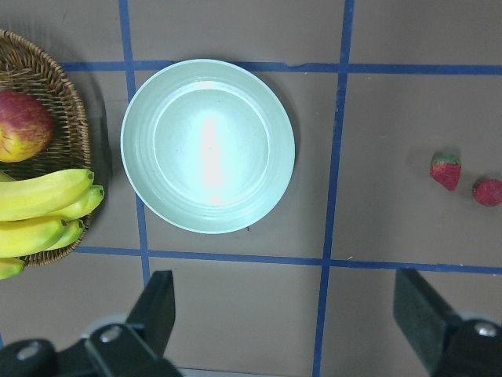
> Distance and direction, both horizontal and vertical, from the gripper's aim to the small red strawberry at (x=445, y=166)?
Right 19 cm and up 1 cm
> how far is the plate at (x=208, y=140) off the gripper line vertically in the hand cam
Up 4 cm
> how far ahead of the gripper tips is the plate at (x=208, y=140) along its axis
28 cm
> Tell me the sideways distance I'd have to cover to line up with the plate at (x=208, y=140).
Left 8 cm
